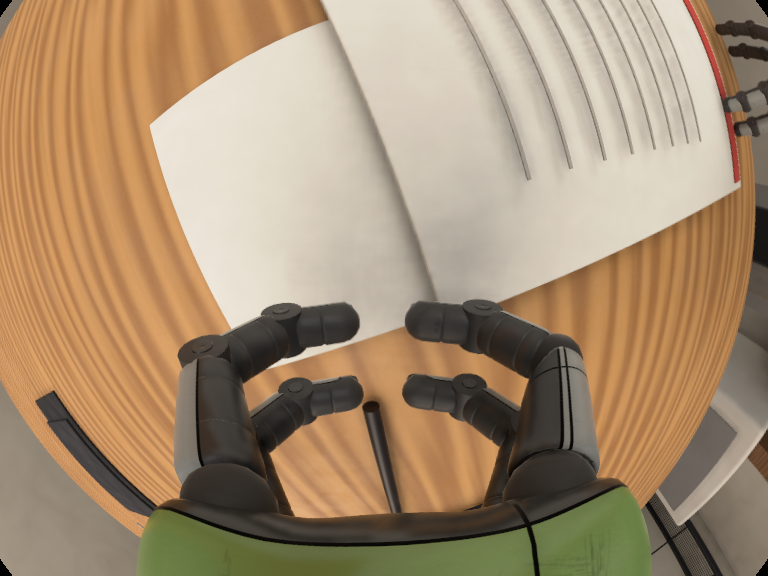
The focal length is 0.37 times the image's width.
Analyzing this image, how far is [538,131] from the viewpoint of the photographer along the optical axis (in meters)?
0.114

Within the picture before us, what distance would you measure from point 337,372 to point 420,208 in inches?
4.42

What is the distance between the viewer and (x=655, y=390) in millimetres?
209

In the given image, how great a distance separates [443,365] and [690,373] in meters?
0.392

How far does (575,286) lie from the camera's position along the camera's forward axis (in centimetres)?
15.9

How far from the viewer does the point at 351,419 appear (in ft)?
0.621

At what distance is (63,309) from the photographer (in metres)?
0.154

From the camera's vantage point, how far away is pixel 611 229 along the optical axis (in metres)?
0.132

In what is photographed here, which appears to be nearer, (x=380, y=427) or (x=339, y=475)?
(x=380, y=427)

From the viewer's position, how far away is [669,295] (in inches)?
6.53

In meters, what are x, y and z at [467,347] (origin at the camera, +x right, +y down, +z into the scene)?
(0.032, 0.022, 0.102)

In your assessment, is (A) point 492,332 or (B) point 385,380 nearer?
(A) point 492,332

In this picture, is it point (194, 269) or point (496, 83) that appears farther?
point (194, 269)

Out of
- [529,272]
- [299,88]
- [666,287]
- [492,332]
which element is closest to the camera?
[492,332]

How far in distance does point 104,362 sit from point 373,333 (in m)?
0.272

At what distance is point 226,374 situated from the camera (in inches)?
2.53

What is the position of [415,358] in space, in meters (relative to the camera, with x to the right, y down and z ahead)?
(0.020, 0.044, 0.172)

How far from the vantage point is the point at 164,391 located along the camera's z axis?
182mm

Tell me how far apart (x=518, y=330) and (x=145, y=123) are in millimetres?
231

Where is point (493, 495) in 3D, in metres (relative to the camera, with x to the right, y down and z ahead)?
(0.033, 0.063, 0.065)

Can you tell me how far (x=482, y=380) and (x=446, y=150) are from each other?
10.6 cm

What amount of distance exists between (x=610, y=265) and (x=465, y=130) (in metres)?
0.140

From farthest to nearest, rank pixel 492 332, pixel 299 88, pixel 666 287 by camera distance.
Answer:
1. pixel 666 287
2. pixel 299 88
3. pixel 492 332
